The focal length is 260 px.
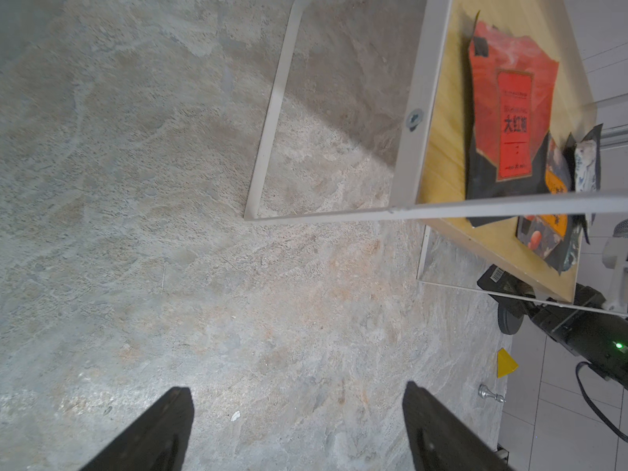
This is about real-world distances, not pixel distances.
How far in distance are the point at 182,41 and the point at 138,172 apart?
0.325ft

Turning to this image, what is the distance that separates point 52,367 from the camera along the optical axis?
152mm

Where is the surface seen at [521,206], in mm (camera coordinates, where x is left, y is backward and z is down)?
(-61, -81, -8)

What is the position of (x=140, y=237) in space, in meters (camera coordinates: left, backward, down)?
(0.124, -0.182, 0.002)

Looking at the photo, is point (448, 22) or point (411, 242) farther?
point (411, 242)

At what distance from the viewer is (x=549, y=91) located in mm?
157

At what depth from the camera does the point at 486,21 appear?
0.137 m

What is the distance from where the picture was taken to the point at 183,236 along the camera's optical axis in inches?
7.83

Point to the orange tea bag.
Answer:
(558, 189)

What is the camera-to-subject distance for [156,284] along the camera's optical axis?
188 mm

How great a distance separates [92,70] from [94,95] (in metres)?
0.014

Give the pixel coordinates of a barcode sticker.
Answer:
(497, 273)

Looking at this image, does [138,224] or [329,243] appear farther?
[329,243]

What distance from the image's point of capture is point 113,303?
0.172m

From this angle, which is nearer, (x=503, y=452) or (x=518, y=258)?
(x=518, y=258)

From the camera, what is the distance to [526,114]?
148 mm

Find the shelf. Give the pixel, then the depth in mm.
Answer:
(442, 134), 117 mm

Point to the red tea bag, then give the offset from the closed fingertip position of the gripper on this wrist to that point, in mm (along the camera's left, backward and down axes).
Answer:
[513,103], offset (-103, -46, -116)

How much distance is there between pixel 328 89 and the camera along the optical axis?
11.14 inches

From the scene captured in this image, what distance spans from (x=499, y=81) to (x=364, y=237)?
20.4cm

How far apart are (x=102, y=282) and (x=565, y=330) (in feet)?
1.638
